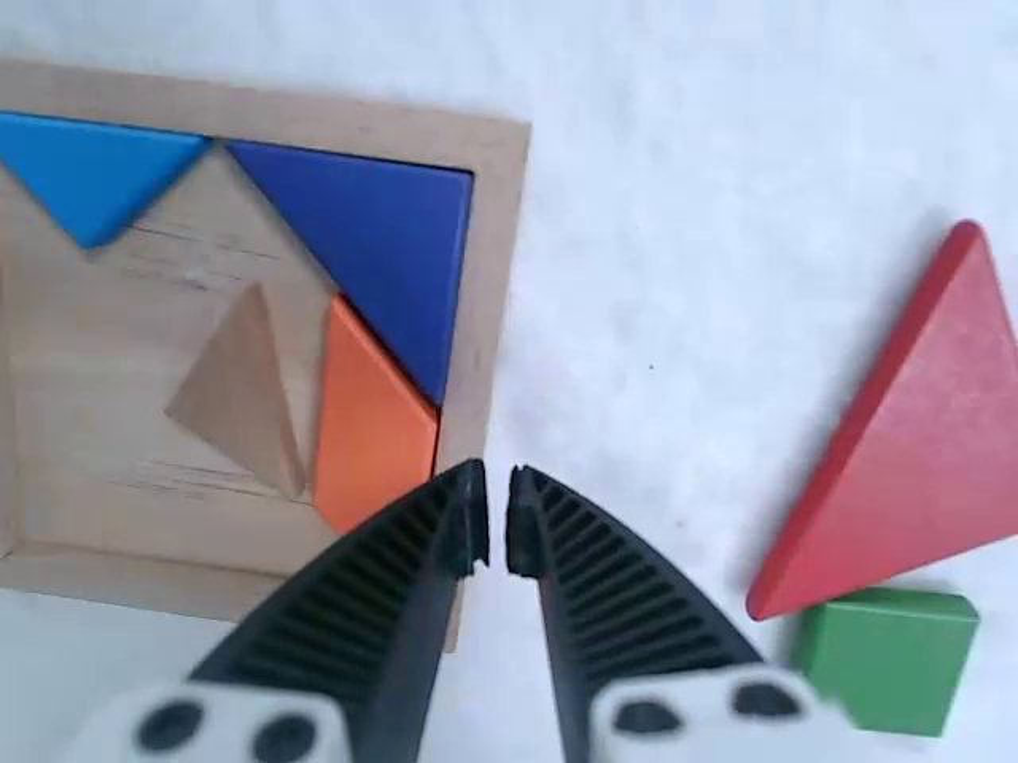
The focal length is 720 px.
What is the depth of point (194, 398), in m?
0.159
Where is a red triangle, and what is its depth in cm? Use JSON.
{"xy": [915, 447], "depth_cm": 14.7}
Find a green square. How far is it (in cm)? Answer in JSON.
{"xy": [889, 655], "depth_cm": 16.3}
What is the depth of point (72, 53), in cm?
13.7
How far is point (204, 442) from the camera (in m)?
0.163
